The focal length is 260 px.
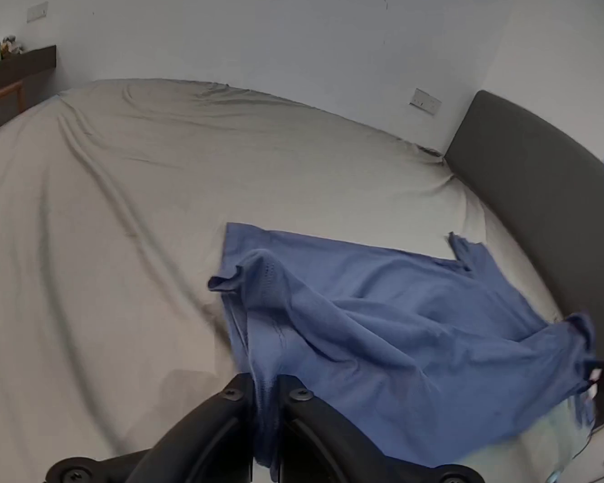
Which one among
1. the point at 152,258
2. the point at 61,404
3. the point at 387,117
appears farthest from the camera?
the point at 387,117

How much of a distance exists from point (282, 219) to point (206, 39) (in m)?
1.098

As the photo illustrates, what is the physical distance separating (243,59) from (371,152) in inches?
29.30

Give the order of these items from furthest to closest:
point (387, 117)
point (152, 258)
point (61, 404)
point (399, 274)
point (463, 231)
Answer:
point (387, 117), point (463, 231), point (399, 274), point (152, 258), point (61, 404)

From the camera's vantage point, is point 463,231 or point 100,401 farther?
point 463,231

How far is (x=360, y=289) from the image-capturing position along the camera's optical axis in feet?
1.072

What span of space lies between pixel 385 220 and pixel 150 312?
0.474m

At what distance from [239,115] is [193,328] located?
741mm

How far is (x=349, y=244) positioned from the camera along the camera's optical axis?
0.419m

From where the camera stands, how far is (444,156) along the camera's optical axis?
1347mm

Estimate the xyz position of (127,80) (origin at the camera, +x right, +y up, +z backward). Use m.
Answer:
(-0.820, 0.826, -0.918)

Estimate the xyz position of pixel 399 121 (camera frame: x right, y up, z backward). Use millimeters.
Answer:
(541, 654, -1259)

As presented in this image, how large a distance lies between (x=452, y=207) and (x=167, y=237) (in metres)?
0.838

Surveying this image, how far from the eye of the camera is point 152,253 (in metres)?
0.290

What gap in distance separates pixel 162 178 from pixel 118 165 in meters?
0.110

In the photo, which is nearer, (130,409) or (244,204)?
(130,409)

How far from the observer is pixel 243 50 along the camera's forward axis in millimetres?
970

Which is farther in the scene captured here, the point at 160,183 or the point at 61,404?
the point at 160,183

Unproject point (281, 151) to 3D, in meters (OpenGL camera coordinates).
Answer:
(-0.048, 0.232, -0.635)

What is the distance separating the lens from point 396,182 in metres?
0.740

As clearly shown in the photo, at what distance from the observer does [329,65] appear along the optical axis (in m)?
1.057

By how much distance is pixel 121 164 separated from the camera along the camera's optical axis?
1.330 feet

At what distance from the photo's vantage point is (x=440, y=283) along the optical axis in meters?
0.414
